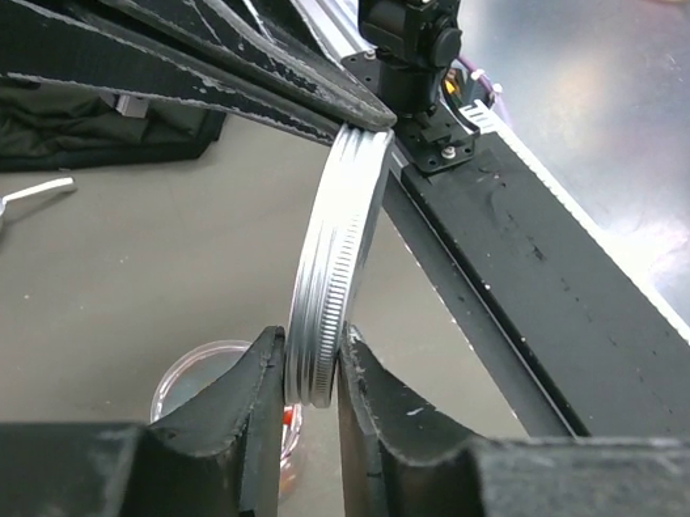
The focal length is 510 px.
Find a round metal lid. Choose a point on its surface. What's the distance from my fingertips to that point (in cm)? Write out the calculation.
Where the fingertips would meet: pixel (309, 339), depth ≈ 14.9 cm
Round metal lid: pixel (347, 203), depth ≈ 11.8 cm
Forward = object depth − fingertip depth = 11.8 − 14.9 = -3.1 cm
Right of the fingertips ≈ 0.8 cm
Down from the fingertips ≈ -3.5 cm
Straight-line distance = √(forward² + right² + down²) = √((-3.1)² + 0.8² + (-3.5)²) = 4.7 cm
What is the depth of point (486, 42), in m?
0.616
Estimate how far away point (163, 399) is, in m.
0.280
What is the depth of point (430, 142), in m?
0.506
